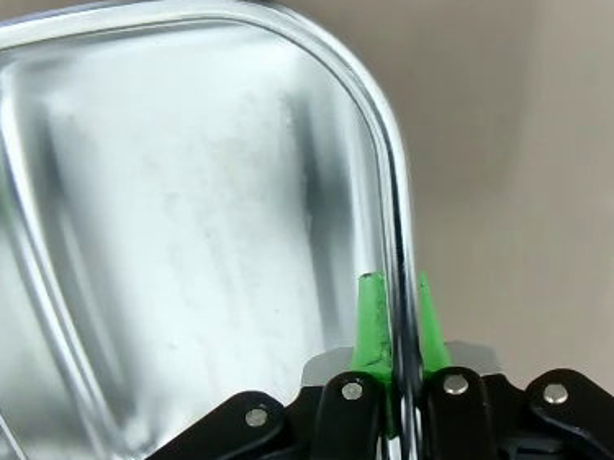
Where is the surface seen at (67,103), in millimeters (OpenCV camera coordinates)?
(-65, -33, 151)

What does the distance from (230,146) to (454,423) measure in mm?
89

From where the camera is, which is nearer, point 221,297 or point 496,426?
point 496,426

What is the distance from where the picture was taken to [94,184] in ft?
0.526

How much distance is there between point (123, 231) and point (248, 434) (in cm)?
8.7

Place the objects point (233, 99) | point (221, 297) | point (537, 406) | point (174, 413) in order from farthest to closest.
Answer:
point (174, 413) → point (221, 297) → point (233, 99) → point (537, 406)

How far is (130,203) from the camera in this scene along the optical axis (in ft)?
0.529

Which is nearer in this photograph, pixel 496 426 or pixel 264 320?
pixel 496 426

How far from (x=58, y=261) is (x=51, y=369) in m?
0.046

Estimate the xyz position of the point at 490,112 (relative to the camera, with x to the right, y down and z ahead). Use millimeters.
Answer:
(45, -29, 140)

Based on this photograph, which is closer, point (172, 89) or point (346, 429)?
point (346, 429)

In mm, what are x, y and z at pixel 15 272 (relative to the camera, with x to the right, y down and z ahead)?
(-95, 15, 178)

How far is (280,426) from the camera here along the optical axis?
0.099m

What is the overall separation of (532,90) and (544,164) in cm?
2.0

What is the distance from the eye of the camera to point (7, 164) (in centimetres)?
16.2

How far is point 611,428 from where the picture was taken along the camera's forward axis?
0.280 feet

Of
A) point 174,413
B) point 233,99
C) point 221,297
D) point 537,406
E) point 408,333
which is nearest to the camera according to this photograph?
point 537,406

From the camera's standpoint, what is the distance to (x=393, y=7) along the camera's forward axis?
132 millimetres

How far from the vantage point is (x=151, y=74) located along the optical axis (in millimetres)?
144

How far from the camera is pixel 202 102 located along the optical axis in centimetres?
14.6

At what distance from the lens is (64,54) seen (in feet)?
0.473

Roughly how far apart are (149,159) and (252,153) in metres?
0.028

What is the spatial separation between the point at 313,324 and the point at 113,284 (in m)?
0.061
